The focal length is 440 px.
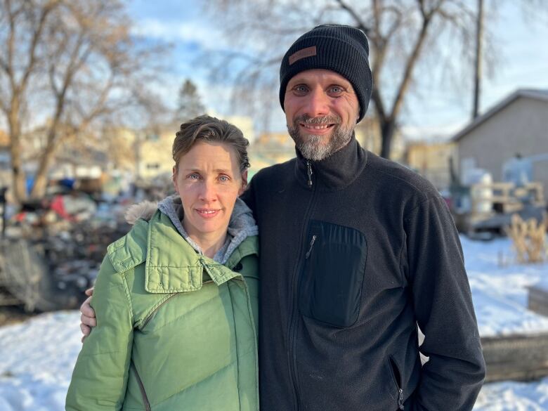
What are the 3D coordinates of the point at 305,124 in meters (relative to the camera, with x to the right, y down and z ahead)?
(0.12, -0.32, 1.77)

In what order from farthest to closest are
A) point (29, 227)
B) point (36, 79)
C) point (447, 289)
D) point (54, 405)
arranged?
point (36, 79) → point (29, 227) → point (54, 405) → point (447, 289)

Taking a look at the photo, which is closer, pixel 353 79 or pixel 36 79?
pixel 353 79

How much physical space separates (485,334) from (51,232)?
35.7 feet

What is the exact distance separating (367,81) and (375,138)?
19197mm

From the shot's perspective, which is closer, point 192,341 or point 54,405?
point 192,341

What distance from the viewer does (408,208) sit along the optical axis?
1637 millimetres

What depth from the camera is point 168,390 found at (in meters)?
1.65

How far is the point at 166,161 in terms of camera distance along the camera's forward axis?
31.5 m

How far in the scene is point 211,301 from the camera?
1750 mm

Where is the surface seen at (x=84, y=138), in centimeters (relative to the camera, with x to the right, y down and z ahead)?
(-778, -277, 1822)

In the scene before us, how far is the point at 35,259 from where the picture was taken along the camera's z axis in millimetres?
7887

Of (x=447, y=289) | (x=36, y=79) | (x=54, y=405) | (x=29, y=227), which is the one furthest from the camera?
(x=36, y=79)

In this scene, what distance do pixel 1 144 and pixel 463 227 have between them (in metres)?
29.3

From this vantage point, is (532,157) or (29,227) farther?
(532,157)

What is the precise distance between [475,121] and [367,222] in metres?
22.0

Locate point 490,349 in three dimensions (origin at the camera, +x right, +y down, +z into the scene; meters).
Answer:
(1.95, 1.30, 4.00)

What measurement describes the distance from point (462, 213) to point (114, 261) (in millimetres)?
14096

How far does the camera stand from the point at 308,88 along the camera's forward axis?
1807 millimetres

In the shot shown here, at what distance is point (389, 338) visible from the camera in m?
1.67

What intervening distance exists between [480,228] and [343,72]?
44.8 ft

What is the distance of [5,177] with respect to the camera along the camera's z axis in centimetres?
3177

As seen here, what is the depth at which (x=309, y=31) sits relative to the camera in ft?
6.07
